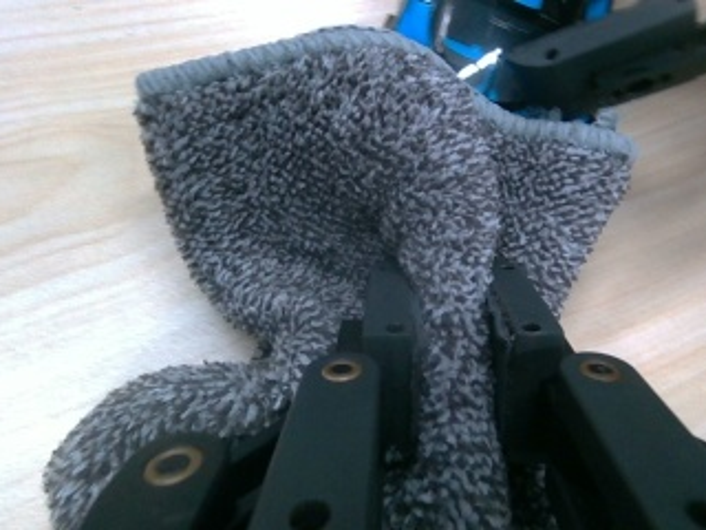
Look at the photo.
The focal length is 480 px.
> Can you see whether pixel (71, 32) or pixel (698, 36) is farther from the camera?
Pixel (71, 32).
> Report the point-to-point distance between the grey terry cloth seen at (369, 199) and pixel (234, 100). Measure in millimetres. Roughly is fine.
30 millimeters.
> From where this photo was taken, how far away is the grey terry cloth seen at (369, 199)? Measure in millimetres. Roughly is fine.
93 millimeters.
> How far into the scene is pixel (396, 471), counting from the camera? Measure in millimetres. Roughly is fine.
74 millimeters.
